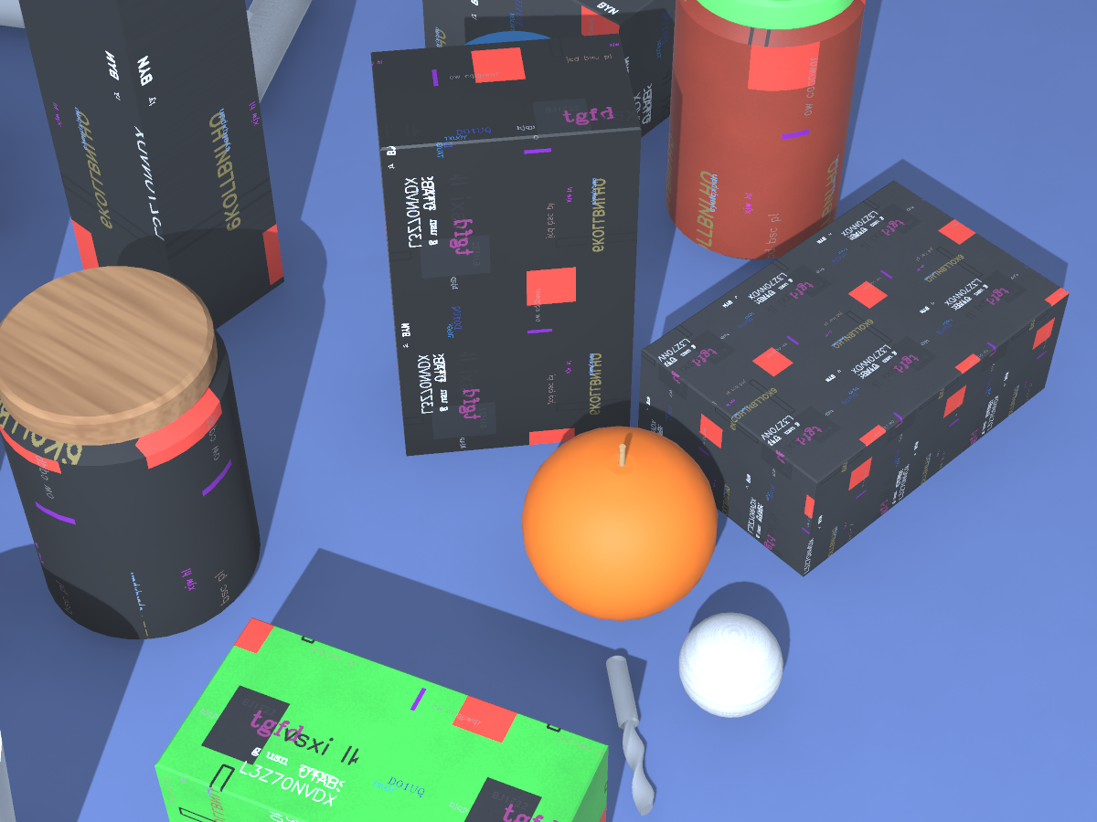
(1) Could you tell me whether the ball would fit into a gap 0.9in wide?
Solution: No
(2) Along the viewing direction, how far away is the box @ (850, 371)? Give it in inches.
Solution: 32.0in
(3) distance from camera to the ball? Give it in inches.
Solution: 29.3in
